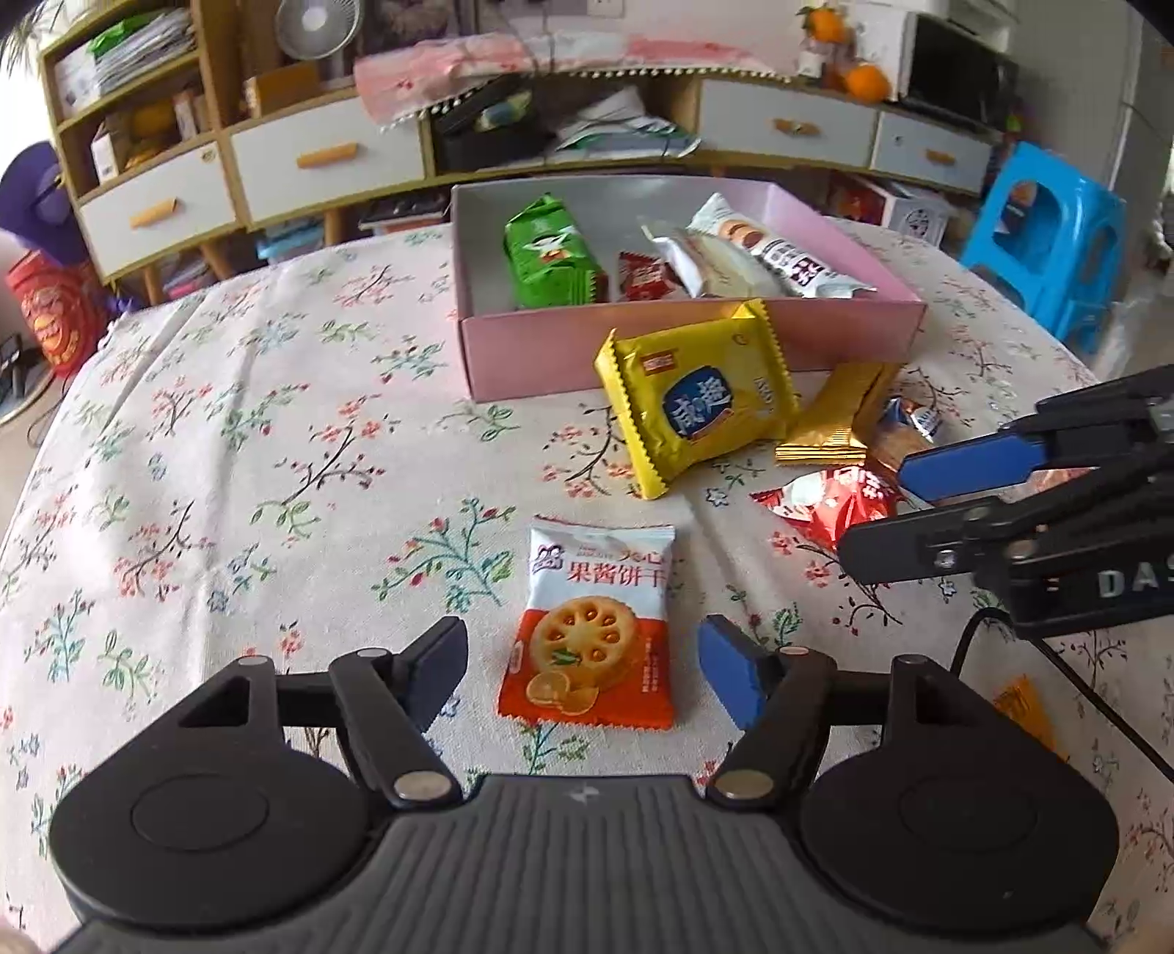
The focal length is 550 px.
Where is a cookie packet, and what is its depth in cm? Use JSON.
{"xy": [588, 657], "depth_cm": 15.4}
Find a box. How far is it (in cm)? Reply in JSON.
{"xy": [919, 213], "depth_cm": 109.9}
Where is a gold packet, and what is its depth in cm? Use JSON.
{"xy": [833, 432], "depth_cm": 20.8}
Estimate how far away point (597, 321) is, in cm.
22.3
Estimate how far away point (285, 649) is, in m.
0.165
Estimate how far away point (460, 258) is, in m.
0.250
